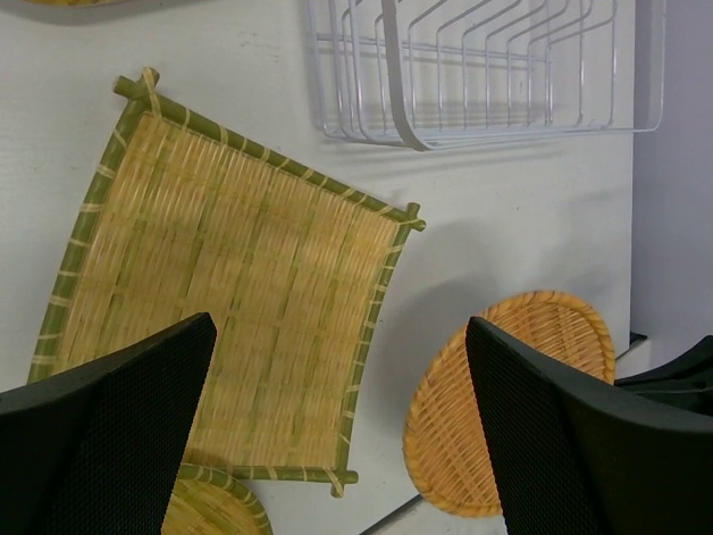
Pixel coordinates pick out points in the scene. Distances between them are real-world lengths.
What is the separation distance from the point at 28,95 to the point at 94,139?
0.105 ft

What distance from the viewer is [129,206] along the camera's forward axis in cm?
23.6

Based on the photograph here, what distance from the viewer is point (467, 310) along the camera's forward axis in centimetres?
42.6

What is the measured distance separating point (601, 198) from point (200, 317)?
1.856 feet

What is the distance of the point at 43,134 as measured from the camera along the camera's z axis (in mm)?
217

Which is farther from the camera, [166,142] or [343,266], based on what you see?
[343,266]

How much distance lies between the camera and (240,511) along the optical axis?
28.1 cm

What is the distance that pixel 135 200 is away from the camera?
23.7 cm

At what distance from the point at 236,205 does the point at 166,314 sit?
0.253 feet

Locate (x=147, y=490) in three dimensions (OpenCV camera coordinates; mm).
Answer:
(-50, 53, 104)

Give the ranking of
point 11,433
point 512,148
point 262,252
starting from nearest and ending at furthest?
point 11,433
point 262,252
point 512,148

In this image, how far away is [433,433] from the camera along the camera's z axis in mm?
295

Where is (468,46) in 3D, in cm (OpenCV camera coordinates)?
(9.8, -19.4, 38.8)

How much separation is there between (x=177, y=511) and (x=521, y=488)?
0.24 metres

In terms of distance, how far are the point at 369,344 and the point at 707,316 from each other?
0.57 meters

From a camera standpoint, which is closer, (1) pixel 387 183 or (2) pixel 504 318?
(2) pixel 504 318

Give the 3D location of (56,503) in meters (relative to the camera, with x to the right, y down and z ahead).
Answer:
(-0.050, 0.039, 0.073)

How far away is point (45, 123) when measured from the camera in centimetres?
21.7

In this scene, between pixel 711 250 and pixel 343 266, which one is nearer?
pixel 343 266

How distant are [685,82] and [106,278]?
2.355ft

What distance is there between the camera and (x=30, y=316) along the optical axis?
0.724ft

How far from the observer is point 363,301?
1.114ft

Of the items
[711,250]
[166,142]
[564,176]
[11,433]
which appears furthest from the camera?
[711,250]
